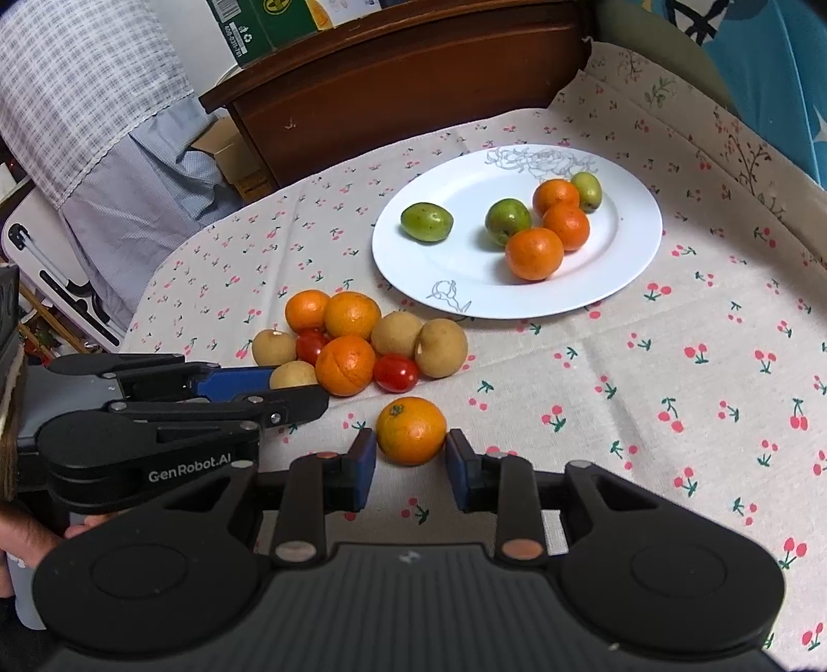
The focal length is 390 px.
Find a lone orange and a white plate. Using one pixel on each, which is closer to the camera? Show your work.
Lone orange: at (411, 430), depth ≈ 14.0 cm
White plate: at (465, 254), depth ≈ 24.6 cm
Compare the depths: 14.0 < 24.6
Closer: lone orange
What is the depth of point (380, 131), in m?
0.42
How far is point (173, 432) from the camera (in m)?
0.12
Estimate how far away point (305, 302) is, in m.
0.23
